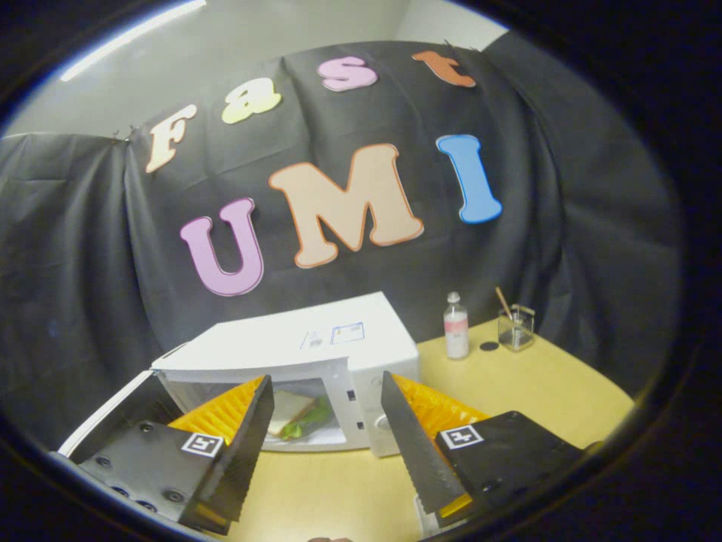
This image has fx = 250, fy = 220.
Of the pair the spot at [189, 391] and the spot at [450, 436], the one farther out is the spot at [189, 391].
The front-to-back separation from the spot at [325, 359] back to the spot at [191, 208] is 34 centimeters.
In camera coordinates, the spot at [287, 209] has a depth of 63 centimeters.
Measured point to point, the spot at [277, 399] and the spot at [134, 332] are 67 centimeters apart.
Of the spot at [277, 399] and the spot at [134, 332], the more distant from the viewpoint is the spot at [134, 332].
